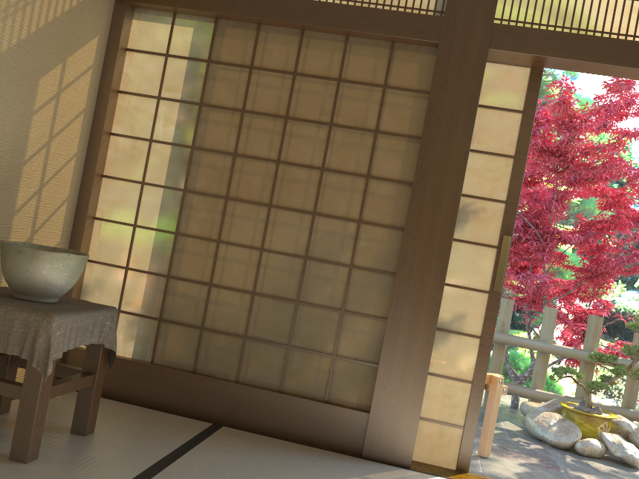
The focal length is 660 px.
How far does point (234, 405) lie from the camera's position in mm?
3616

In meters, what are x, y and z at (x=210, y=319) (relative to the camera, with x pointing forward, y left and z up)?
(3.71, 0.61, -0.45)

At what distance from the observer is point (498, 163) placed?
359cm

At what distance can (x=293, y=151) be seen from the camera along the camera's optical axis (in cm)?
368

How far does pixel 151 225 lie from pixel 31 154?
0.76 m

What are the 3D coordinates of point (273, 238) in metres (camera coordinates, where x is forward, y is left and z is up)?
(3.68, 0.26, 0.00)

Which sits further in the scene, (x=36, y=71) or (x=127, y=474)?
(x=36, y=71)

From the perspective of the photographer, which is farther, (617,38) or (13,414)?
(617,38)

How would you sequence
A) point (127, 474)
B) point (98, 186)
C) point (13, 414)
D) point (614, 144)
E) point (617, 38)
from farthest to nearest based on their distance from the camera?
point (614, 144) > point (98, 186) > point (617, 38) > point (13, 414) > point (127, 474)

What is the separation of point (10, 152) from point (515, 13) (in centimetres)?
265

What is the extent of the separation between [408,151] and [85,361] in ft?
6.37

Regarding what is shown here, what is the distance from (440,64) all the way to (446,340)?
4.85 ft

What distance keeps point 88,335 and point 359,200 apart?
5.14 ft

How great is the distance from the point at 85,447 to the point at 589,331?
15.2 ft

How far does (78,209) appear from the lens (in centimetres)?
378

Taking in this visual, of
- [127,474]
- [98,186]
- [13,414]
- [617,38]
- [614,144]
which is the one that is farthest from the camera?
[614,144]

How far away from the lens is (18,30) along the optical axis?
121 inches

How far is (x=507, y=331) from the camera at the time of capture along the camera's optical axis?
6025 mm

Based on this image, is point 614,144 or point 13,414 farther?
point 614,144

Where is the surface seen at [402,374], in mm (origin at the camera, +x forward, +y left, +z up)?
(3424, -434, -707)

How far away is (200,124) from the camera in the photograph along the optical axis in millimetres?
3783

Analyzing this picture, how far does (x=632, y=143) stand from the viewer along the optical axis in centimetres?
934

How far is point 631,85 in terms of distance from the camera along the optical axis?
488cm
